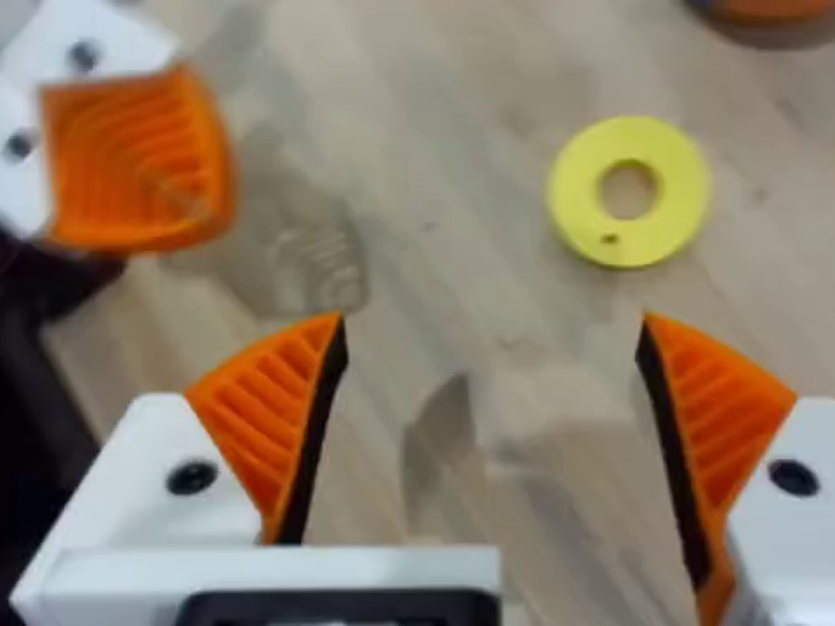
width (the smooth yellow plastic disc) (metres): 0.09
